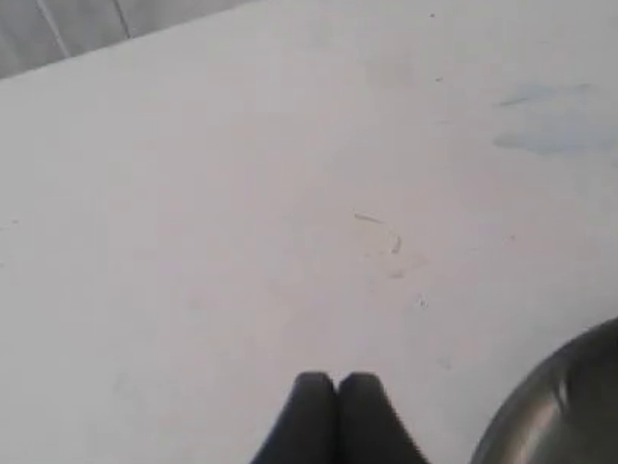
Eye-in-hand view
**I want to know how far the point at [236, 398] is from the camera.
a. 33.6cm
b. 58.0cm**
a

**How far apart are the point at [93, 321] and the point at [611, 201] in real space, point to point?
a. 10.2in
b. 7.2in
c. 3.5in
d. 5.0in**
a

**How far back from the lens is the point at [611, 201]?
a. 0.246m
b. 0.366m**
b

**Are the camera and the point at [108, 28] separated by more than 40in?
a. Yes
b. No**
b

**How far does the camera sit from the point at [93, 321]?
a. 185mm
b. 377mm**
b

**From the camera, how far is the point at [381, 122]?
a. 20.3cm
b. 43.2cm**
b

